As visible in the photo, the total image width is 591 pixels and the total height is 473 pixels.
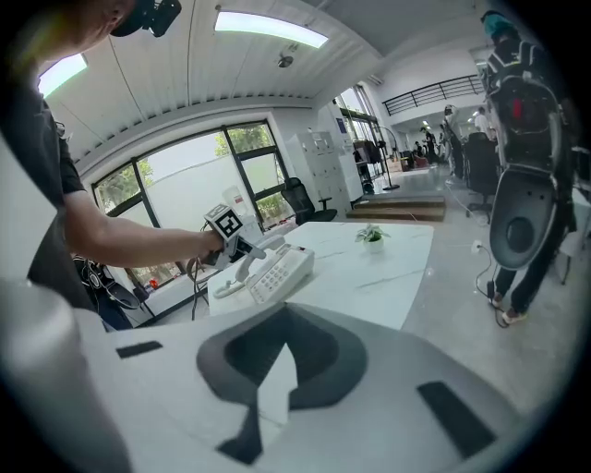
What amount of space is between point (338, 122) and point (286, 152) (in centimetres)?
217.5

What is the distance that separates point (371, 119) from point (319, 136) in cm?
380.5

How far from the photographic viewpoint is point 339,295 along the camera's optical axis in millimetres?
300

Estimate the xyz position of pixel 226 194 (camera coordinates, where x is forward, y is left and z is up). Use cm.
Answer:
(191.3, 94.0, 61.5)

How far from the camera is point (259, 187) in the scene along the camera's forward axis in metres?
2.685

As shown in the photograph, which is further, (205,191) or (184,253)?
(205,191)

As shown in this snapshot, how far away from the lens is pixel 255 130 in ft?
8.048

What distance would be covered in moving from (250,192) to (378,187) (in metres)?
3.203

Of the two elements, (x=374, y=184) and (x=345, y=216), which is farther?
(x=374, y=184)

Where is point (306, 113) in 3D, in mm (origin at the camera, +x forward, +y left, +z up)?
(2619, -364, 2859)

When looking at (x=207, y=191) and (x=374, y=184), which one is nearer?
(x=207, y=191)

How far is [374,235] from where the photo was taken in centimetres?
36.8

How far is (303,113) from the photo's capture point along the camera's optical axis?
258.2 centimetres

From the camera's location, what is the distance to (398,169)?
3.952 m

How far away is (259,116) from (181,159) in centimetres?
169.5

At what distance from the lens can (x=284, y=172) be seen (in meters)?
2.816

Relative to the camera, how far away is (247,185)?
8.181 ft
